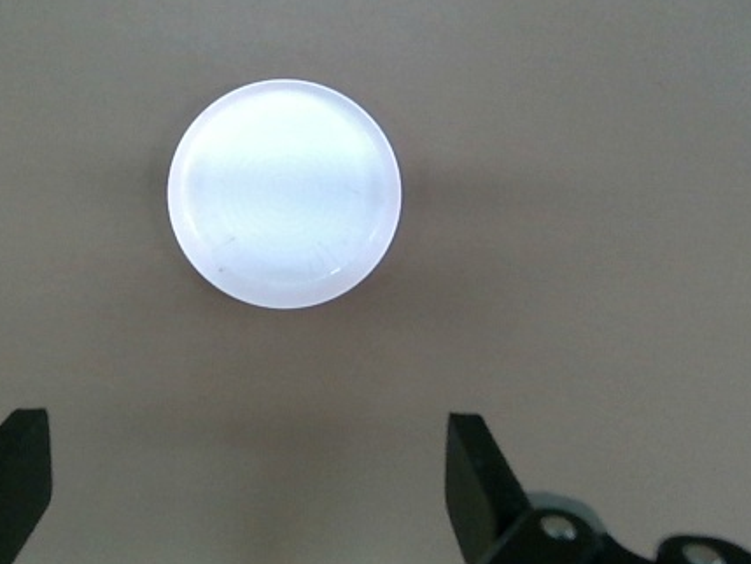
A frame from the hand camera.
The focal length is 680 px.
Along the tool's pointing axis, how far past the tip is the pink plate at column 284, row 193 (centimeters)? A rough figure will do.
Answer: approximately 39 centimeters
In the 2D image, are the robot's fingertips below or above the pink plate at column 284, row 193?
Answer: below
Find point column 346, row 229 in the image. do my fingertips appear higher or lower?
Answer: lower
